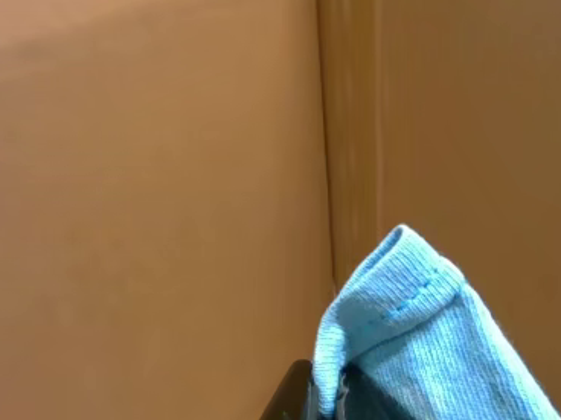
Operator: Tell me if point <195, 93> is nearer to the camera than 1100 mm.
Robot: yes
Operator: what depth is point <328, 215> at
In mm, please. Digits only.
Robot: 790
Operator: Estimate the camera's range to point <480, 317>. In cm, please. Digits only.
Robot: 8.8
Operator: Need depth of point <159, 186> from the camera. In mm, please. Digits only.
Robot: 530
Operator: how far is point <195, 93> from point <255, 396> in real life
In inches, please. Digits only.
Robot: 20.5
